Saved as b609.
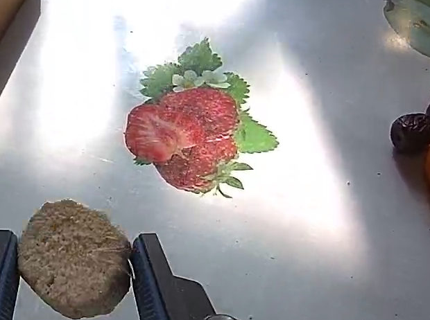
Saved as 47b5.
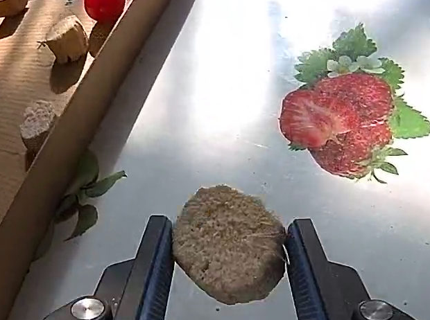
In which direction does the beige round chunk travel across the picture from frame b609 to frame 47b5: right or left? Right.
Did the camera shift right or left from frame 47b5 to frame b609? Right.
